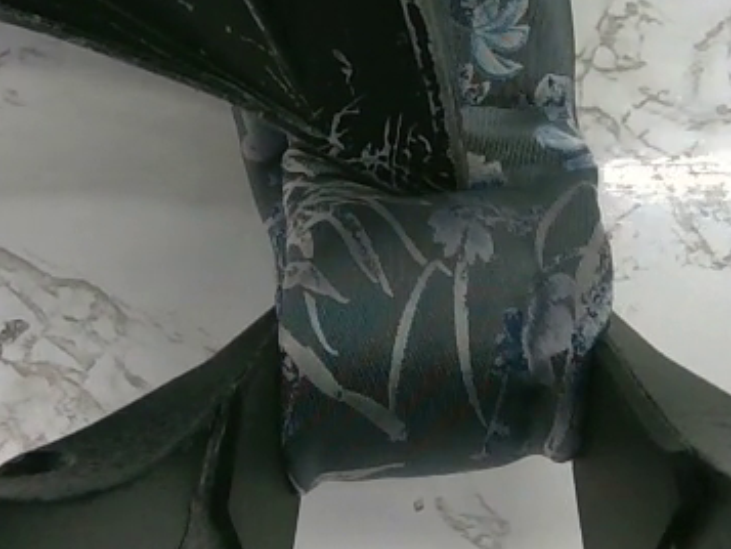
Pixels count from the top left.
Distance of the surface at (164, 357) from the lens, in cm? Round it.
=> 18cm
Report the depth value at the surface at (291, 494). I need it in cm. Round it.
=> 12cm
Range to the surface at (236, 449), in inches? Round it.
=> 4in
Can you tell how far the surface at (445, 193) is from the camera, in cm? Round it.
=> 13cm
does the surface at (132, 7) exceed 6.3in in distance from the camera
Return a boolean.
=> False
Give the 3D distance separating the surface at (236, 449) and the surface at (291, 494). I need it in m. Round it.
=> 0.03m
